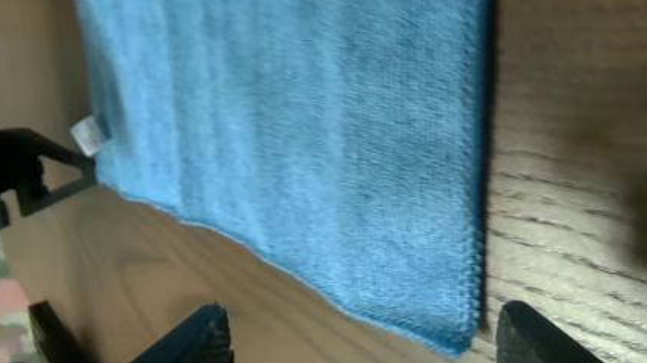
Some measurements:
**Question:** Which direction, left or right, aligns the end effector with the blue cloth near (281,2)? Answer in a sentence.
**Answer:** To line up with the blue cloth, the gripper must shift left.

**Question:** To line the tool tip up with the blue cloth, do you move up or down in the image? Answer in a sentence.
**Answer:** As shown by the wrist cam, the gripper reaches the blue cloth in aim by moving up.

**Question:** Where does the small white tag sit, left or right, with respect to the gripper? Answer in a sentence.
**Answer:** With respect to the fingers, the small white tag is located on the left.

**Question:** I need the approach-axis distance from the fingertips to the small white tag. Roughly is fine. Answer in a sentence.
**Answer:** The along-axis distance from the fingertips to the small white tag works out to 227 mm.

